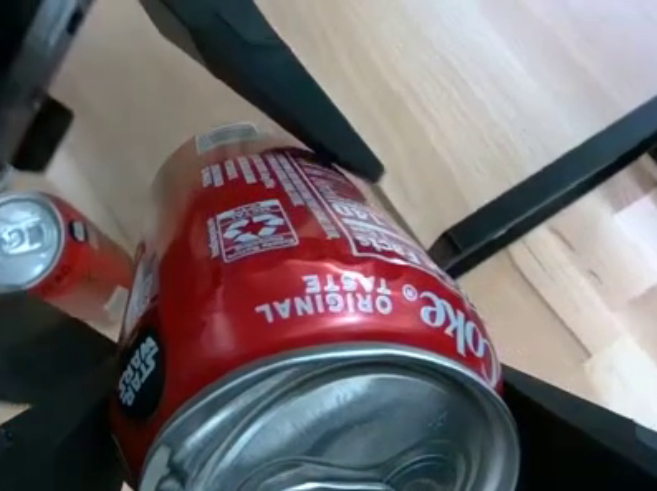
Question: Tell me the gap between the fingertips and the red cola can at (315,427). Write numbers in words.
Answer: Four centimetres

